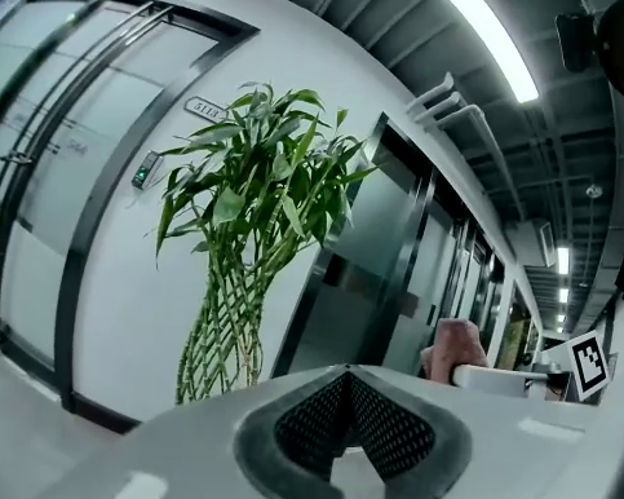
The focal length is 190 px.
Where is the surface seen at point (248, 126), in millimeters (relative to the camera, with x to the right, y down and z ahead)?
(-163, -306, 452)

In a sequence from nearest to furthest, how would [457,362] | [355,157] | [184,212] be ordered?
1. [457,362]
2. [184,212]
3. [355,157]

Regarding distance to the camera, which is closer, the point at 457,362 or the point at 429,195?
the point at 457,362

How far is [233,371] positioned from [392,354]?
1197 millimetres

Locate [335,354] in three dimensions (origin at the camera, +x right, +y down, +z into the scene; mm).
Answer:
(138, 693, 1166)

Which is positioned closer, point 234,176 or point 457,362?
point 457,362

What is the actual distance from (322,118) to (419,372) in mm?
2290

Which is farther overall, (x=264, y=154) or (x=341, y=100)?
(x=341, y=100)

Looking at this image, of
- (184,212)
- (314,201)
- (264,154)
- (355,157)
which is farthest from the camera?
(355,157)

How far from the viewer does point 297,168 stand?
1.889 ft

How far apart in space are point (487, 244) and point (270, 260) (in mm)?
2841

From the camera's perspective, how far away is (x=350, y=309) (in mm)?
1234

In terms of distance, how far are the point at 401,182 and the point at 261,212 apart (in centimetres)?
138.9

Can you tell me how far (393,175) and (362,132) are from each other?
0.437m

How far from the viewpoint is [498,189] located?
1.859 metres

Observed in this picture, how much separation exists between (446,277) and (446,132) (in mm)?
1672

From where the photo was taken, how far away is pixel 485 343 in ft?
6.712

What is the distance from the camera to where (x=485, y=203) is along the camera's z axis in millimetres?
2057

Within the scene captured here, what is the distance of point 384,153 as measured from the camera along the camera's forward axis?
1456mm

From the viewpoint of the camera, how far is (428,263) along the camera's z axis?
1.577 m

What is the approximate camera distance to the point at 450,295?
1.630 m

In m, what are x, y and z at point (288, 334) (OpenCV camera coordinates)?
(-0.135, 0.452, 0.998)

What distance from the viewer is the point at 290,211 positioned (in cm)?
44.0
